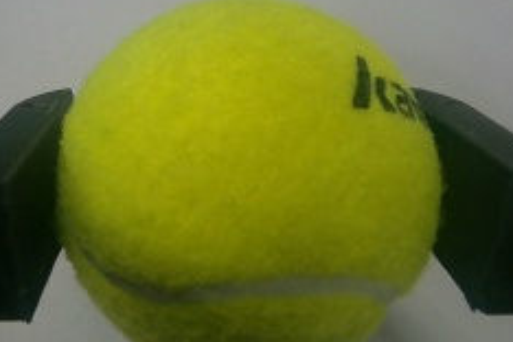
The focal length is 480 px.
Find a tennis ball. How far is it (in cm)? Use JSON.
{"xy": [248, 200], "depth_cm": 6.2}
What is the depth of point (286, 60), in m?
0.069
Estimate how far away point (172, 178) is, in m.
0.064
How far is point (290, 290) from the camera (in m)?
0.063
